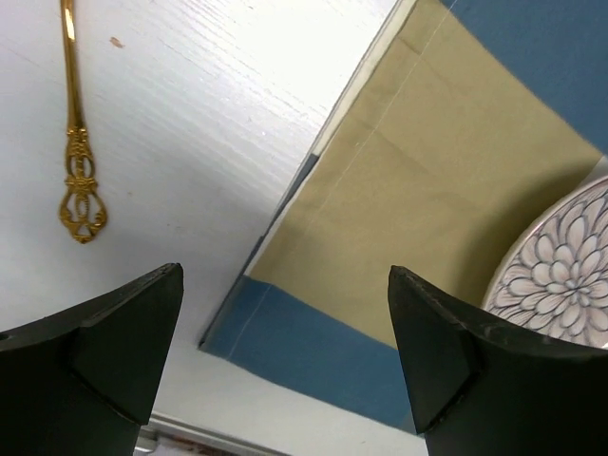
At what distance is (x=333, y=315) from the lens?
0.264 m

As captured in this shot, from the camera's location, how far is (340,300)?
0.261m

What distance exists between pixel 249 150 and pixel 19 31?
0.125 metres

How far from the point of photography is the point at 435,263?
26.4cm

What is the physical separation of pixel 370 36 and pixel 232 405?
26.7cm

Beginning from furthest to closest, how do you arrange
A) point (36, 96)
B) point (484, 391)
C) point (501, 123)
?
point (501, 123) > point (36, 96) > point (484, 391)

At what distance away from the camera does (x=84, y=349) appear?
82mm

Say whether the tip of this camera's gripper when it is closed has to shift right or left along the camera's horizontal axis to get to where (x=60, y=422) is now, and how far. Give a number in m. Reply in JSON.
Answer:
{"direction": "left", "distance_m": 0.043}

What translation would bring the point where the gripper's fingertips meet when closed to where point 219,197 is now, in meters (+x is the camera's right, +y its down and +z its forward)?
(-0.041, -0.038, 0.076)

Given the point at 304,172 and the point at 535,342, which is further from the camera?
the point at 304,172

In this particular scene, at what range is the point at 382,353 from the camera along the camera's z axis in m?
0.284

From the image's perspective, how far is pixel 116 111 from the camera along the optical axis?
0.200m

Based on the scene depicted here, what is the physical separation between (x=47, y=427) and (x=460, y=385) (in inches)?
3.39

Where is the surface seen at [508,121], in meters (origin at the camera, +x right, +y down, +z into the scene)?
(0.137, -0.072, 0.239)

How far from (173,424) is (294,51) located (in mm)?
271

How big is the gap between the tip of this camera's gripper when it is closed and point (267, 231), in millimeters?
91

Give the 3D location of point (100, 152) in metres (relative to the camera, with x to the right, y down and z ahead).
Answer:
(-0.109, -0.044, 0.206)

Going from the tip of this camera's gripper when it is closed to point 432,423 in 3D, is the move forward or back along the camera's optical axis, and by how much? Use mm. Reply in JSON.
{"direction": "back", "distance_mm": 50}

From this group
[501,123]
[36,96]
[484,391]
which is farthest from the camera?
[501,123]

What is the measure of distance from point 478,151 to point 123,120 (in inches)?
8.57

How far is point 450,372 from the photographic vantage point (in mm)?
88

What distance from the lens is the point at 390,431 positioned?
318mm

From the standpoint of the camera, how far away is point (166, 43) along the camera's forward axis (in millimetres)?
194

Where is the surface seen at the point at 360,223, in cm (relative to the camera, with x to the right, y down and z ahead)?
(4.2, -0.5, 24.5)

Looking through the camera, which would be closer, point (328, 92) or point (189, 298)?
point (328, 92)

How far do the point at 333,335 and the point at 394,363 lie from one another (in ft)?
0.194

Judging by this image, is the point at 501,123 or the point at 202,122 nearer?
the point at 202,122
